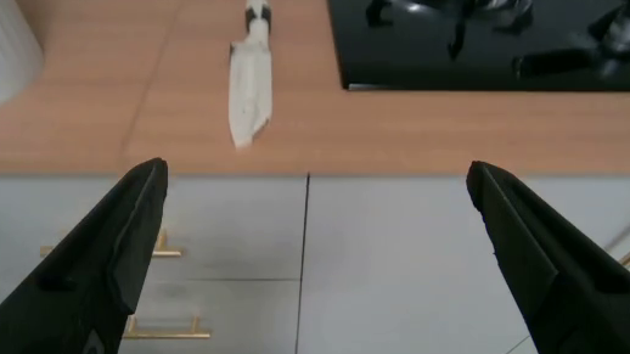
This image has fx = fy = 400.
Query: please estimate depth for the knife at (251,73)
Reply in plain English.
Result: Close to 38.9 cm.
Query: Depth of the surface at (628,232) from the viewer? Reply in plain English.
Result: The surface at (628,232) sits about 47.0 cm away.
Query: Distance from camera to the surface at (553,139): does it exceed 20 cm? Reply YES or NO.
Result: YES
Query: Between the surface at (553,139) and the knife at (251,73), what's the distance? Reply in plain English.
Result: Somewhere around 29.0 cm.
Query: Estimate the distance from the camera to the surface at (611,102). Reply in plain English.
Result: I'd say 41.4 cm.
